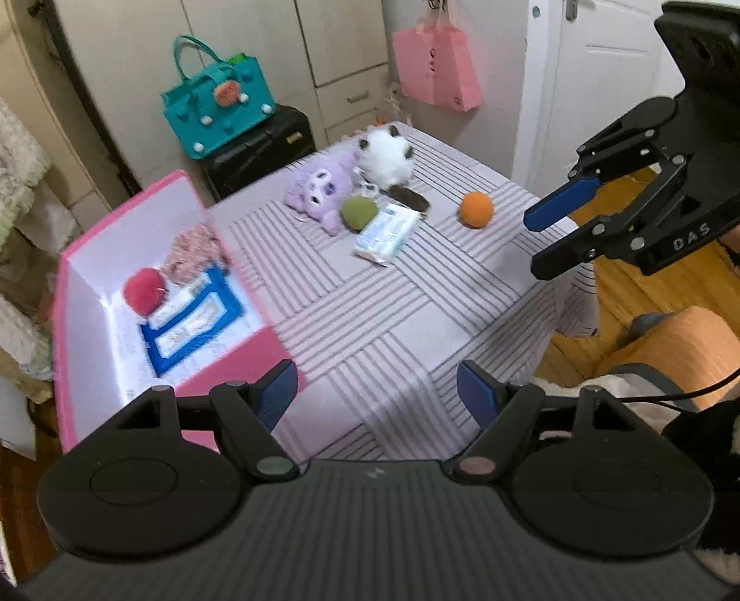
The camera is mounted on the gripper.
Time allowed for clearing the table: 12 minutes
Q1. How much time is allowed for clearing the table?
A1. The time allowed for clearing the table is 12 minutes.

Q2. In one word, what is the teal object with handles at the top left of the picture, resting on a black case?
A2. Bag

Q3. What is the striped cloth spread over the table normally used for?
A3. Covering and protecting the tabletop

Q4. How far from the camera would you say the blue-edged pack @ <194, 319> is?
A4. It's 338 mm away.

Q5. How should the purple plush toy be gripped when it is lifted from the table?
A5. It should be gripped gently around its soft body so that the fabric is not pulled or torn.

